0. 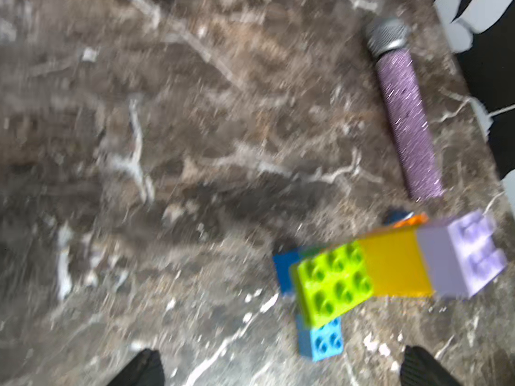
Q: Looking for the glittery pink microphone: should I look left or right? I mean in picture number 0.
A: Right
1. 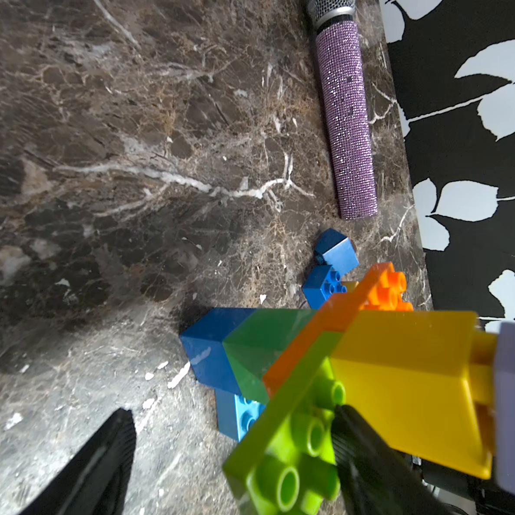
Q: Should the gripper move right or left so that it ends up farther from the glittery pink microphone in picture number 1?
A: Left
